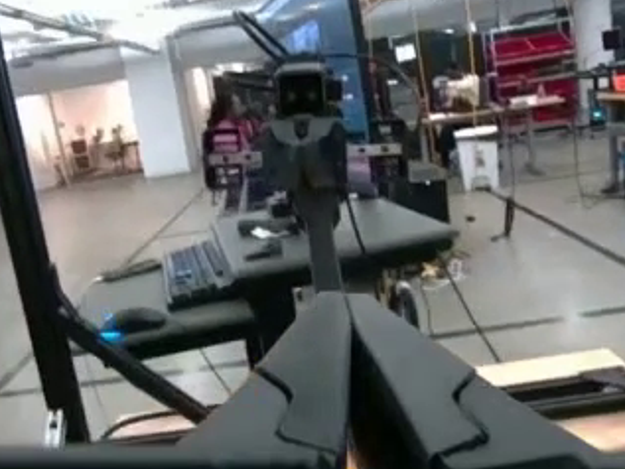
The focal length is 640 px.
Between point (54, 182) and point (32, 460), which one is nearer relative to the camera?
point (32, 460)

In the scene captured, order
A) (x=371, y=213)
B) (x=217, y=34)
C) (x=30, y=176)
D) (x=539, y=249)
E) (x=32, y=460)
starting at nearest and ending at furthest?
1. (x=32, y=460)
2. (x=30, y=176)
3. (x=371, y=213)
4. (x=539, y=249)
5. (x=217, y=34)

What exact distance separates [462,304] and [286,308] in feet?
8.56

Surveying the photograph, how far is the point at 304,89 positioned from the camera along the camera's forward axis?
584 millimetres

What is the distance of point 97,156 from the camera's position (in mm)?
5678

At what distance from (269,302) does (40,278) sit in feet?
1.71

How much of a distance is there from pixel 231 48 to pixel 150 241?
2.29 meters

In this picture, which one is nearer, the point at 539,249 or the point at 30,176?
the point at 30,176

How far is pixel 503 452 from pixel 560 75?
625.2cm

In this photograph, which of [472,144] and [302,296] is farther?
[472,144]

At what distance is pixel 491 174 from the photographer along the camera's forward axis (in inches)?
233.16

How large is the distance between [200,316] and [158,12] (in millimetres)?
4591

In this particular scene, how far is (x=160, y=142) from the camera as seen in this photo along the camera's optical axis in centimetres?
569.3

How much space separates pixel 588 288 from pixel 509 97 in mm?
2671

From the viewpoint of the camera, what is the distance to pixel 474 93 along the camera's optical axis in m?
5.67

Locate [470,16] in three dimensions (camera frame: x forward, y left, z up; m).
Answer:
(5.608, -1.378, 1.910)

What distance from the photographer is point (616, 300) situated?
343.0 centimetres

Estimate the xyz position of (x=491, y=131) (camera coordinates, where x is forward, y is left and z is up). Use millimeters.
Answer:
(5774, -1597, 927)

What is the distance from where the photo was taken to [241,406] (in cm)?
6.7

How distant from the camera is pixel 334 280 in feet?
2.89

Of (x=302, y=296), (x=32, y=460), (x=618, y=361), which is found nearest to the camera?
(x=32, y=460)

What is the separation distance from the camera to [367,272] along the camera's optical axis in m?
1.33

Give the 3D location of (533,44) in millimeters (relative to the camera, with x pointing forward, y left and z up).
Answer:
(5742, -1967, 1701)
